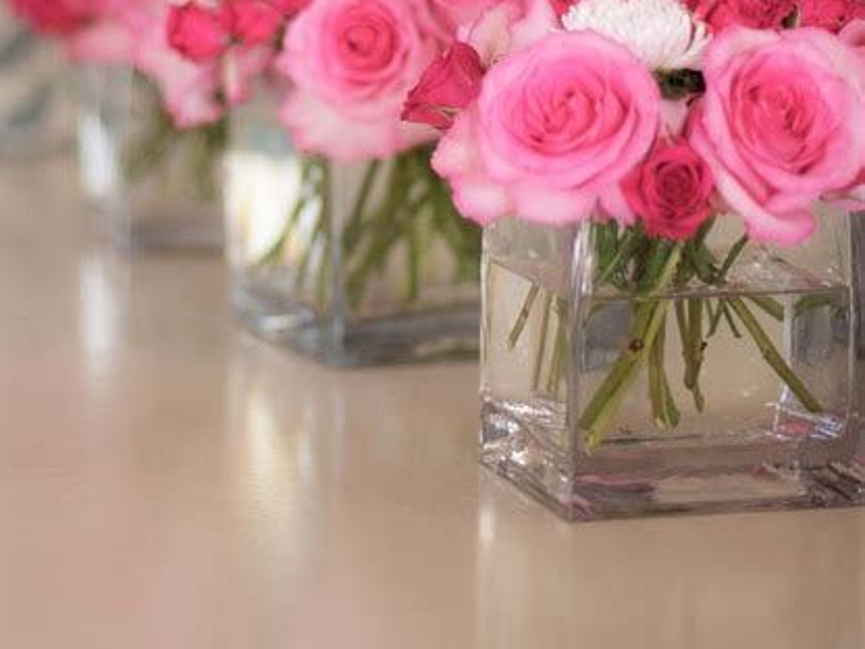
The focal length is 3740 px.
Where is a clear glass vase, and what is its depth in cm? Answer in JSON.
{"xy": [346, 250], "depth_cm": 154.5}
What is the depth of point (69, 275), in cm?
170.6
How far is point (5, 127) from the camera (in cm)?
203.5
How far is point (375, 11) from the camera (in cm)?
148.1
